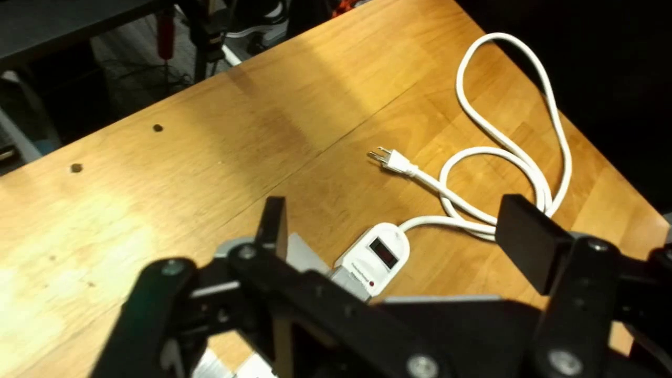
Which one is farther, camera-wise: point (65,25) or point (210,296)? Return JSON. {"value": "point (65,25)"}
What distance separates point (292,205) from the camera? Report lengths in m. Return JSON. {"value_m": 0.407}
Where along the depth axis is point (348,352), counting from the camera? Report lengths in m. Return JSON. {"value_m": 0.076}
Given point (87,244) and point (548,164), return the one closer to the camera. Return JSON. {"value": "point (87,244)"}
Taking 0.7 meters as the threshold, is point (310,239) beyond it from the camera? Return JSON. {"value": false}
